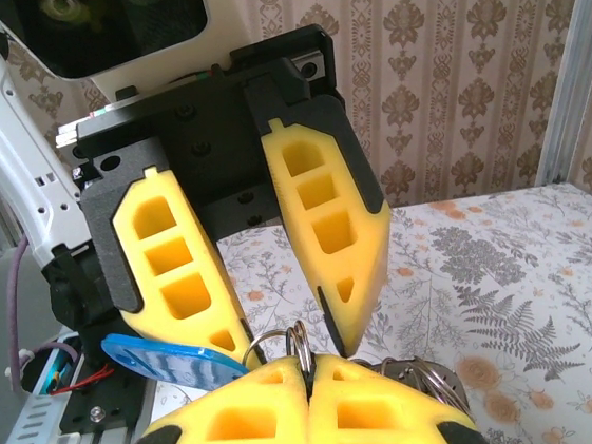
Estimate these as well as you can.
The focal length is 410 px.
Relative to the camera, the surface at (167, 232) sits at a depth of 11 cm.
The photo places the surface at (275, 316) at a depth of 50 cm.
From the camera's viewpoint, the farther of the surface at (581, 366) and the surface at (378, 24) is the surface at (378, 24).
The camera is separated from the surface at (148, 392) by 42 cm.
